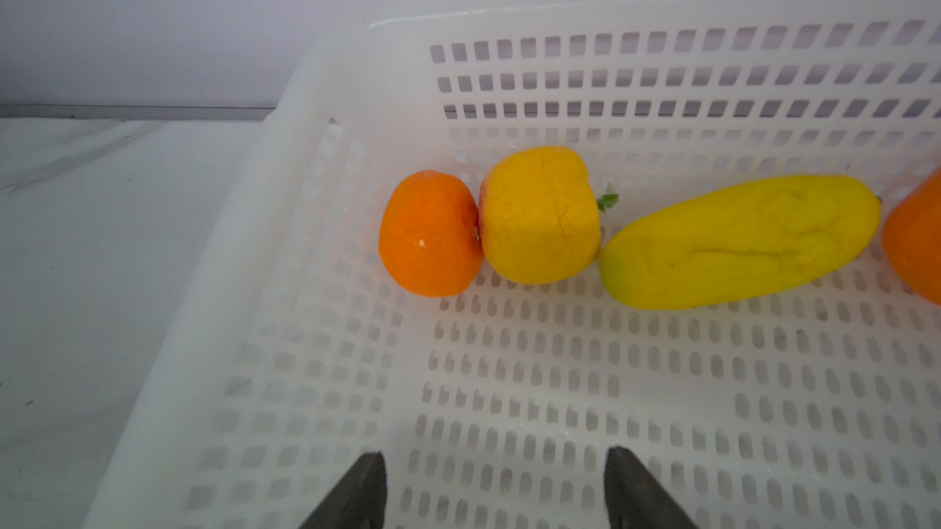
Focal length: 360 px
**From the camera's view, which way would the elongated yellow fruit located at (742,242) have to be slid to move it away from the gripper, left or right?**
right

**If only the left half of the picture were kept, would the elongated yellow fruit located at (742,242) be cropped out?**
yes

